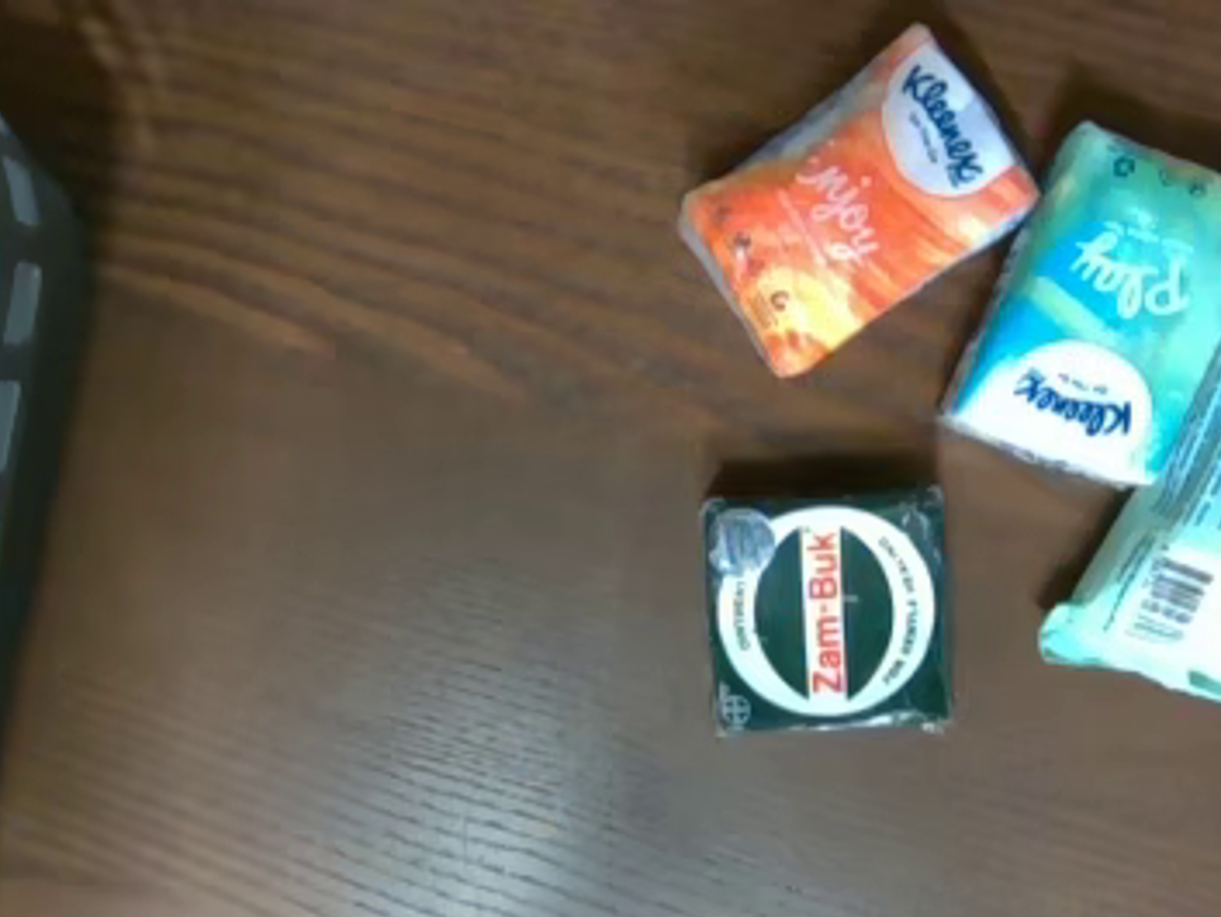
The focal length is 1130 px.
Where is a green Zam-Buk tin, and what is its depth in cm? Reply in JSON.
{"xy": [828, 569], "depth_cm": 29.3}
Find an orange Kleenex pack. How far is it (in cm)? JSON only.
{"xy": [890, 188], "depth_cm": 26.8}
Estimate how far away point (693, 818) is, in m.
0.335
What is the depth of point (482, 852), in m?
0.348
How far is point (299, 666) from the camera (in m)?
0.349
